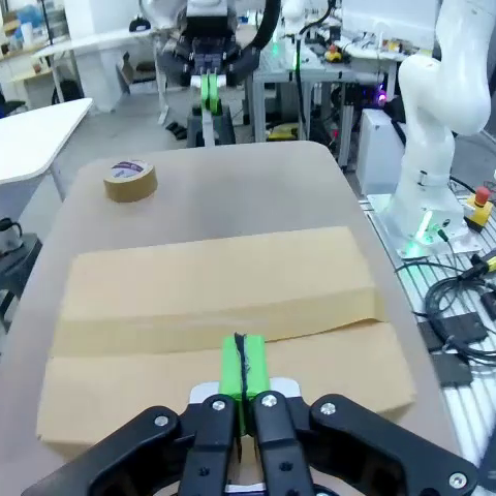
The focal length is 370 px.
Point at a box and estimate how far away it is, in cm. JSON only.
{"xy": [219, 311], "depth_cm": 38.7}
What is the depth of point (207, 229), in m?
0.643
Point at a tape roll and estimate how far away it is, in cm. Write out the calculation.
Location: (131, 181)
Edge pixels: (105, 184), (155, 178)
Apparent size = sqrt((155 - 105)^2 + (184 - 178)^2) = 50 px
Actual size ≈ 10.1 cm
Depth = focal length * actual size / apparent size = 370 * 10.1 / 50 = 74.7 cm
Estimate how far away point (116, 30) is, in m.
3.173
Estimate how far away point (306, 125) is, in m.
2.114
